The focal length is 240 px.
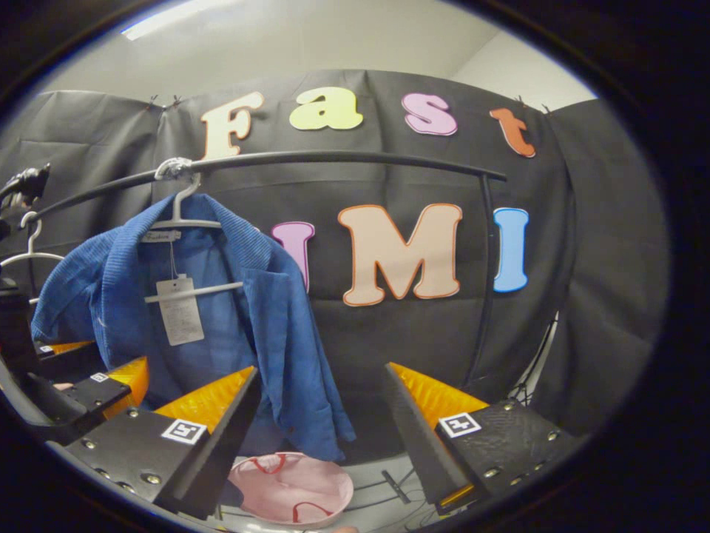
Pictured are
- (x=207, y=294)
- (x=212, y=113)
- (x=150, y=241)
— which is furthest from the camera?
(x=212, y=113)

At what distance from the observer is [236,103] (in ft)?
1.889

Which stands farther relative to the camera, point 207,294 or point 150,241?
point 207,294

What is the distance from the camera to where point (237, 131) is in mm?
594

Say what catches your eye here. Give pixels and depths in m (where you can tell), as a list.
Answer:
- pale paper tag (180, 311): 0.231 m
- white wire hanger (190, 222)
- round pink laundry hamper (293, 488)

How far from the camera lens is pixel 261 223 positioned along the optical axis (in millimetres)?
626

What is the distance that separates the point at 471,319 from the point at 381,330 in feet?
0.937

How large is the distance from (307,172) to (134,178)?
1.625 ft

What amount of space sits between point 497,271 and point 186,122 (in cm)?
127.1

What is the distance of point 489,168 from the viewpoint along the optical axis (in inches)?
25.10

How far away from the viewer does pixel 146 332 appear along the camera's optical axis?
17.6cm

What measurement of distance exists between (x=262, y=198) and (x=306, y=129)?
0.948 ft

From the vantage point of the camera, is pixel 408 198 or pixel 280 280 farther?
pixel 408 198

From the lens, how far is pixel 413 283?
2.146ft

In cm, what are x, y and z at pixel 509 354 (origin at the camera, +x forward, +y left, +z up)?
(66.2, -57.2, -34.3)

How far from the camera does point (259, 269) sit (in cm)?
27.3

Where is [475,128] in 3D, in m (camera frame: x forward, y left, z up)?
(0.629, -0.458, 0.551)

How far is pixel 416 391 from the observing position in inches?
4.25
